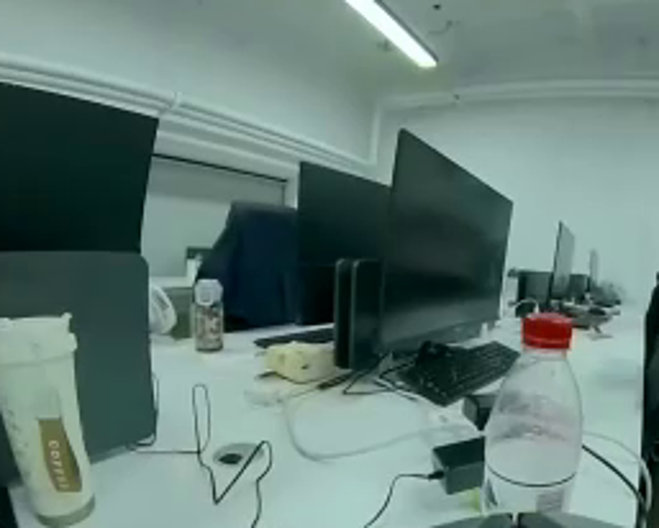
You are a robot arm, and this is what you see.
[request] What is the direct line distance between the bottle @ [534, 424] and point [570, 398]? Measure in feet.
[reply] 0.1 ft
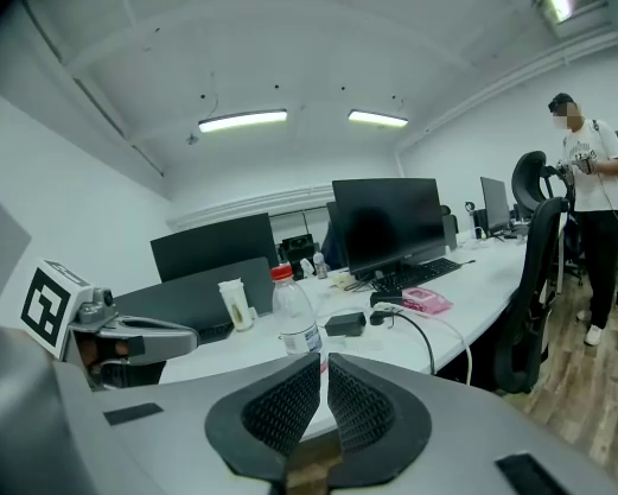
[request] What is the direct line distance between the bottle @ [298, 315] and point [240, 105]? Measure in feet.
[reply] 10.0 ft
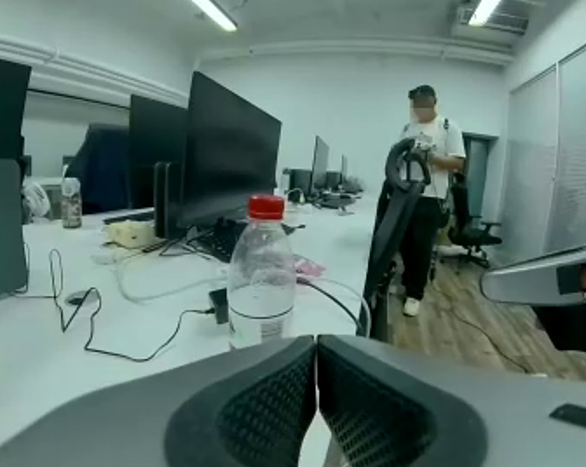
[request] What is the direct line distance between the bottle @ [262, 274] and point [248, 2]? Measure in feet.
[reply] 13.3 ft
